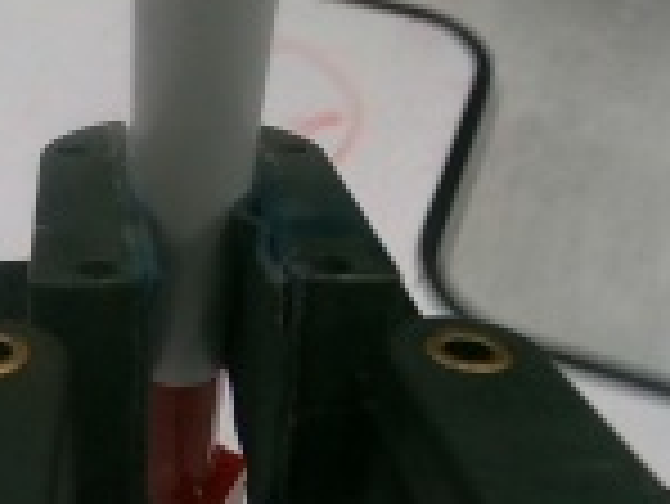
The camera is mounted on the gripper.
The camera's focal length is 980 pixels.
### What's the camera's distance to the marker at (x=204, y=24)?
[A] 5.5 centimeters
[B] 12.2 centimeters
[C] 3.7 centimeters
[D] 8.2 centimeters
[D]

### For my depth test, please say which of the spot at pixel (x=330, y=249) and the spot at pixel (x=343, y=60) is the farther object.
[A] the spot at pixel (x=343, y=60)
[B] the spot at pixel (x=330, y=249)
[A]

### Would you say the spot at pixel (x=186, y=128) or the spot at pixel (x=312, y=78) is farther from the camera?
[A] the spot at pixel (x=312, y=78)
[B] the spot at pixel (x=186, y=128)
[A]

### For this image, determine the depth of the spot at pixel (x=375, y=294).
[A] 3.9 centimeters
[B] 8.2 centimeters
[B]

